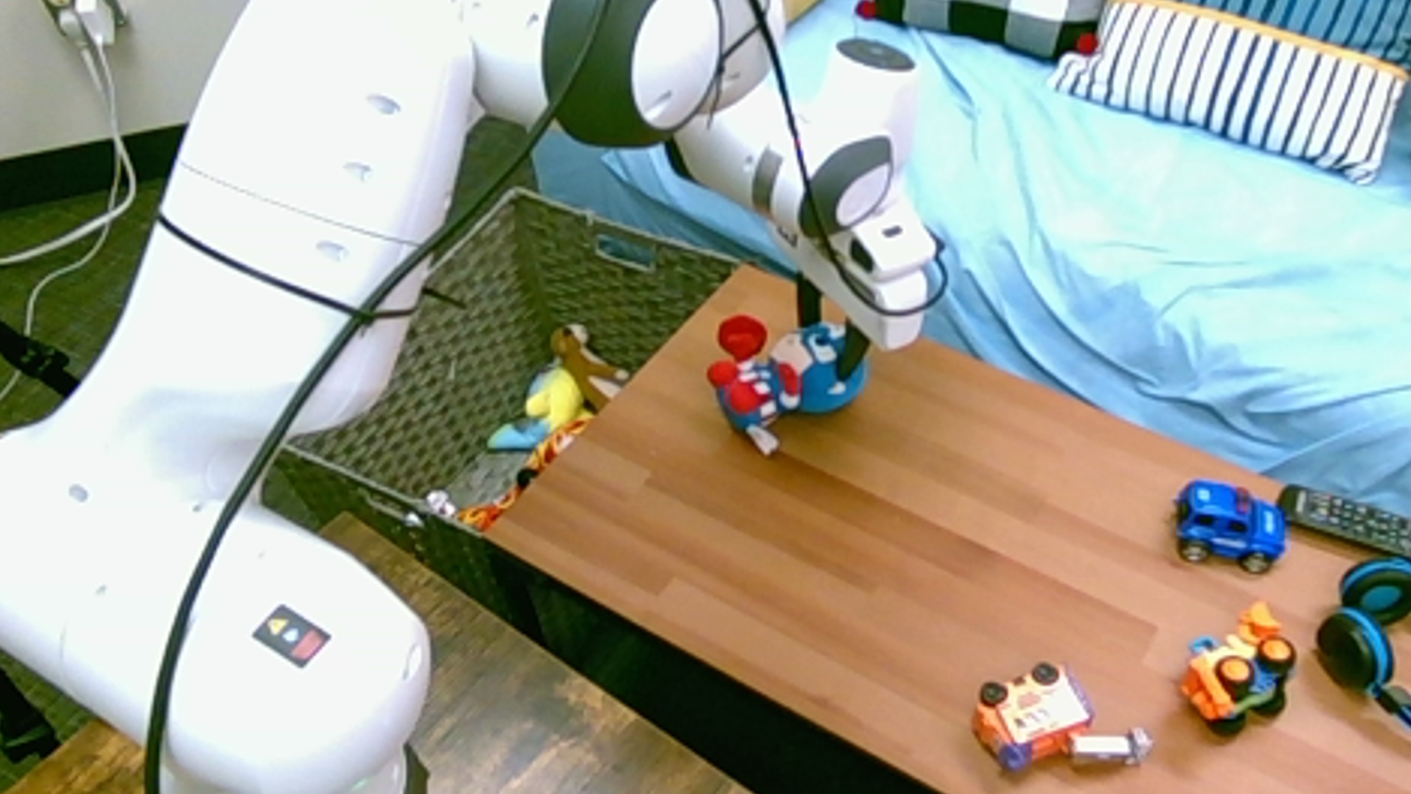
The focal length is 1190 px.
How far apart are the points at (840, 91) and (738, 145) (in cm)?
9.1
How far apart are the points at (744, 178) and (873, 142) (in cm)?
10.6
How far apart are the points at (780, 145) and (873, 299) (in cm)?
20.0
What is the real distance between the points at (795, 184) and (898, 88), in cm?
11.9
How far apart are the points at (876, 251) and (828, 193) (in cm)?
12.1
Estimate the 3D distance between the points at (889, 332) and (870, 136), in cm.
19.6
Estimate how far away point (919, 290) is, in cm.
105.5
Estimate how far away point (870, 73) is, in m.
0.936
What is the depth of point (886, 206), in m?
1.033
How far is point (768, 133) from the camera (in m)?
0.927
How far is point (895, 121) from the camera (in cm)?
96.4
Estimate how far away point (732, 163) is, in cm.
93.9
